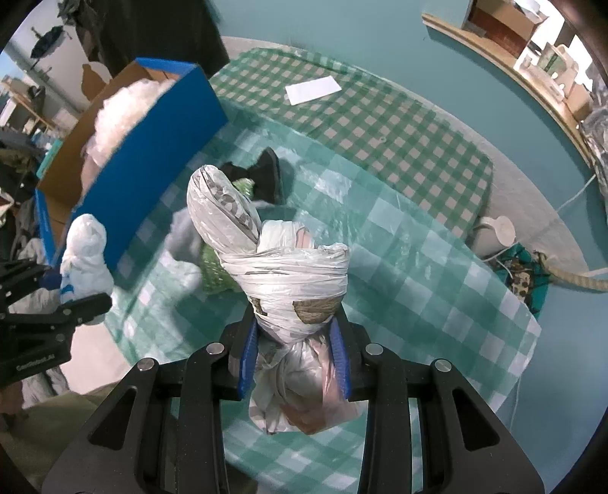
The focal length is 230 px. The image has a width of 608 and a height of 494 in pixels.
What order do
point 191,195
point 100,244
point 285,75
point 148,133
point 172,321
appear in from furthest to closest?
point 285,75 > point 172,321 > point 148,133 > point 100,244 > point 191,195

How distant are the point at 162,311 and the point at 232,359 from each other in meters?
0.231

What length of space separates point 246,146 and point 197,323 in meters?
0.229

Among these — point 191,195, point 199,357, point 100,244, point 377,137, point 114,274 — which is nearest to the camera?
point 199,357

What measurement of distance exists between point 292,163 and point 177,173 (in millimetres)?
162

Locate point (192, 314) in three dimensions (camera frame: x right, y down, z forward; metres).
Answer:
(-0.117, 0.079, 0.244)

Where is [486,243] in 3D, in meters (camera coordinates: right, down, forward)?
(0.754, -0.010, 0.693)

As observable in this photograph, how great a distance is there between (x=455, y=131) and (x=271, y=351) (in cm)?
85.8

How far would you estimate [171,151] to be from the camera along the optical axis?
0.829 feet

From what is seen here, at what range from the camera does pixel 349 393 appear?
0.062 meters

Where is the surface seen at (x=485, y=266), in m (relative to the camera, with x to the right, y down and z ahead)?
(0.229, 0.024, 0.212)

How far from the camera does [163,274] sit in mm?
260

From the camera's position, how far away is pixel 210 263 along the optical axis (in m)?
0.225

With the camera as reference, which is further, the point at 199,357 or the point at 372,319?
the point at 372,319

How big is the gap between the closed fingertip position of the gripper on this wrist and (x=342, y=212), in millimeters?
150

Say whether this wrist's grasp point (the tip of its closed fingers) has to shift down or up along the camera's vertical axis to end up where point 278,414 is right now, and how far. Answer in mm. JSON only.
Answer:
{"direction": "down", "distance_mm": 44}

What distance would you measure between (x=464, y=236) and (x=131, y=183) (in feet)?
2.408

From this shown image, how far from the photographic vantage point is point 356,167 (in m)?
0.258

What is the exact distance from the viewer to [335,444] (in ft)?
0.621

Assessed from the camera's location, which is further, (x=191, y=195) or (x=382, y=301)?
(x=382, y=301)

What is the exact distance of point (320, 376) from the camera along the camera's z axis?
9.1 cm

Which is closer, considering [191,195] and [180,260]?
[191,195]

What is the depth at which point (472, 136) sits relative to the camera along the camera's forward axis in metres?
0.555

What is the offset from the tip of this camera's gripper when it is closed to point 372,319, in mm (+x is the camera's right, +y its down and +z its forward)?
(78, 38, 91)

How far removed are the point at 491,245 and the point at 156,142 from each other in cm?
104.1

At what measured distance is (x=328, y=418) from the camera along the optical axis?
8.6cm

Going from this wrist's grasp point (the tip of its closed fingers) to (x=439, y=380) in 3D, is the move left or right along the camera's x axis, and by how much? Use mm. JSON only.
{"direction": "right", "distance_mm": 46}
